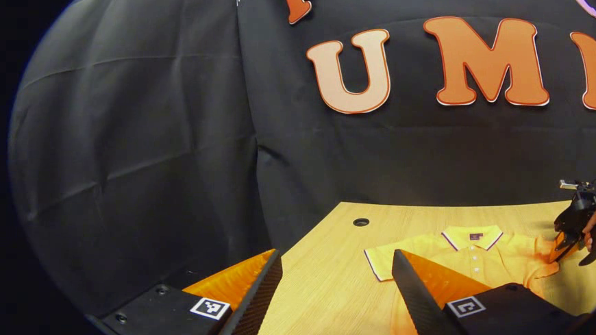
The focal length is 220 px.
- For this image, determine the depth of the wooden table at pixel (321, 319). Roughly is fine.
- about 34 cm
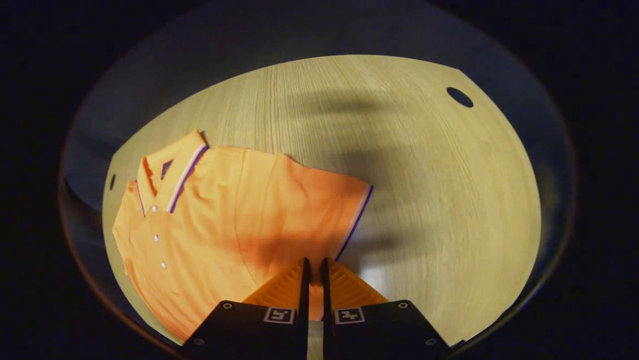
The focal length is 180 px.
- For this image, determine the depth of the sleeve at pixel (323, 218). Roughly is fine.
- about 15 cm
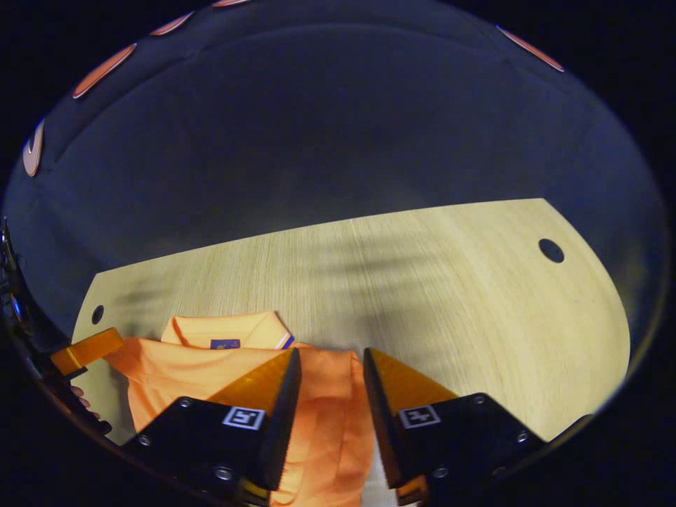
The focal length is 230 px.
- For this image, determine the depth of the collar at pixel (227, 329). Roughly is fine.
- about 20 cm
